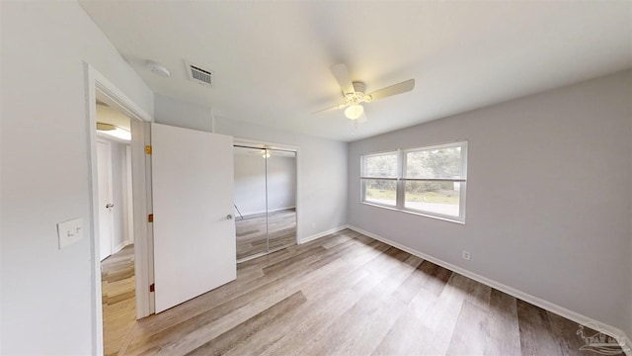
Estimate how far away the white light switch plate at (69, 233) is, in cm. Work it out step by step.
Opposite edges: (82, 219), (60, 249)
True size: about 17.6 cm
Size in pixels = sqrt((82 - 60)^2 + (249 - 219)^2) = 37 px
Focal length: about 170 px
Depth = focal length * true size / size in pixels = 170 * 17.6 / 37 = 80.9 cm
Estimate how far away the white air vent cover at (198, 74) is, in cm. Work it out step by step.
Opposite edges: (185, 61), (211, 85)
True size: about 30.1 cm
Size in pixels = sqrt((211 - 185)^2 + (85 - 61)^2) = 35 px
Depth = focal length * true size / size in pixels = 170 * 30.1 / 35 = 146.2 cm
